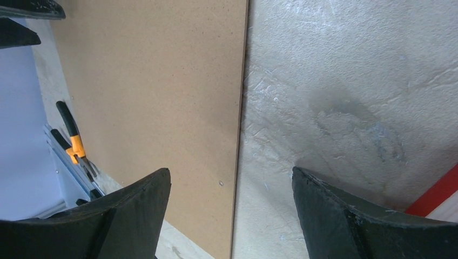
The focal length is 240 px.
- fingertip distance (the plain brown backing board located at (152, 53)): 4.8 inches
